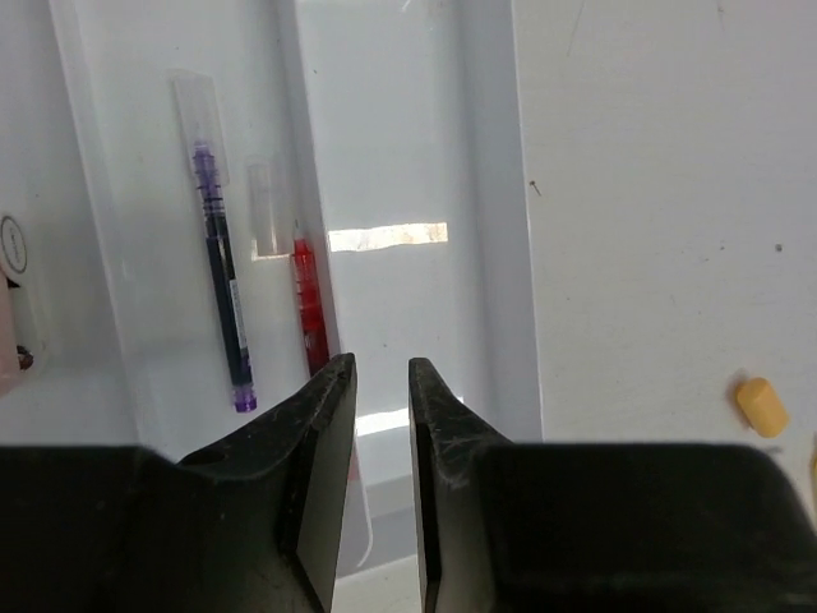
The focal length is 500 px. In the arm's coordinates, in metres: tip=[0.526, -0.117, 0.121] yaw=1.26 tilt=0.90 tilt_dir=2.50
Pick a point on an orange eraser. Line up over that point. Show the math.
Orange eraser: at (756, 396)
Going straight down, the gripper lands at: (319, 339)
Gap right in the picture ~ 0.291 m
Gap up in the picture ~ -0.048 m
Picture right, in the arm's axes = (cos(yaw), sin(yaw)) = (cos(1.26), sin(1.26)) = (0.306, 0.952)
Picture up, in the arm's axes = (-sin(yaw), cos(yaw)) = (-0.952, 0.306)
Move = gap right * picture right + gap up * picture up = 0.291 * (0.306, 0.952) + (-0.048) * (-0.952, 0.306) = (0.135, 0.262) m
Target = tip + move = (0.526, -0.117) + (0.135, 0.262) = (0.661, 0.145) m
Length of the move = sqrt(0.135**2 + 0.262**2) = 0.295 m
Lined up before the move (within 0.02 m)? 0.295 >= 0.02, so no
